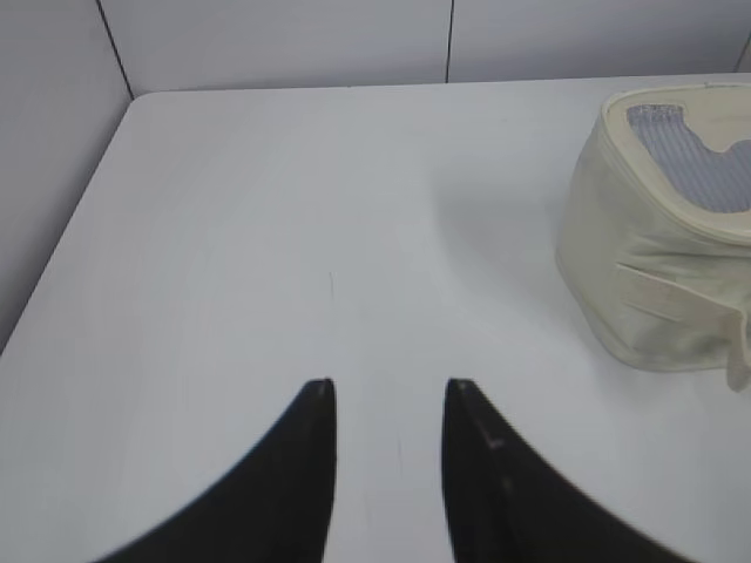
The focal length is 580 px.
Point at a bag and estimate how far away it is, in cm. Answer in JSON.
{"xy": [651, 282], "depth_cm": 35.6}
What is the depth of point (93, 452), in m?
0.38
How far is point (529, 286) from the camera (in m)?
0.47
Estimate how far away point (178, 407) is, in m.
0.40
